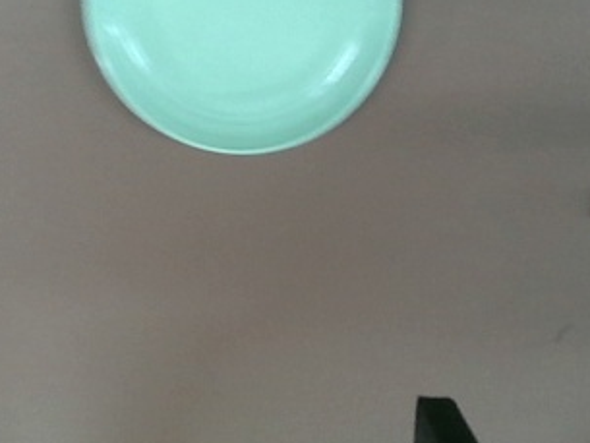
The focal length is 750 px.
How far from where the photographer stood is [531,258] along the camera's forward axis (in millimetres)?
590

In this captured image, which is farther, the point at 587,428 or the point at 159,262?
the point at 587,428

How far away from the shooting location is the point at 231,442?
64.3cm

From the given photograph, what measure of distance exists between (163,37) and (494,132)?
244 mm

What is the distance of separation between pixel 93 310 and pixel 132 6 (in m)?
0.240

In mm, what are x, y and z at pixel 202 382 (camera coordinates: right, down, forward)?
(-76, 129, 617)

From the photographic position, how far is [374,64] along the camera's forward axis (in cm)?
49.4

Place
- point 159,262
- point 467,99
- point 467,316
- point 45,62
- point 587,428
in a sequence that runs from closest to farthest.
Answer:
point 45,62 → point 467,99 → point 159,262 → point 467,316 → point 587,428

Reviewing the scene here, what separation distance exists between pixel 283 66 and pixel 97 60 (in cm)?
12.5

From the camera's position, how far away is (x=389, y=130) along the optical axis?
54.0cm

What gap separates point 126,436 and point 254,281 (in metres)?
0.180

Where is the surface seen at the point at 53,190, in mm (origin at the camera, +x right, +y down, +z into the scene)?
(-178, -23, 540)

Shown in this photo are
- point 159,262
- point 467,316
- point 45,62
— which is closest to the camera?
point 45,62

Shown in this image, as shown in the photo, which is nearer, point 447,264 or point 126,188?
point 126,188

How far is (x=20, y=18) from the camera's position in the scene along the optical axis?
48.7 centimetres

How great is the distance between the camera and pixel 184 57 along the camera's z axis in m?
0.501

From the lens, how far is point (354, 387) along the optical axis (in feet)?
2.062

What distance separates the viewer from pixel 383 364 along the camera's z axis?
0.621 meters

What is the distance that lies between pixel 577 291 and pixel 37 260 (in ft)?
1.369

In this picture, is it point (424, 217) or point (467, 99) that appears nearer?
point (467, 99)

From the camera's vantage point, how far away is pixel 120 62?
48.5cm

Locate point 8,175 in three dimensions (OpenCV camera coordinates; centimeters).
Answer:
(-20.9, -3.4, 53.3)

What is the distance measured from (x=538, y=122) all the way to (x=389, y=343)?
0.206 metres
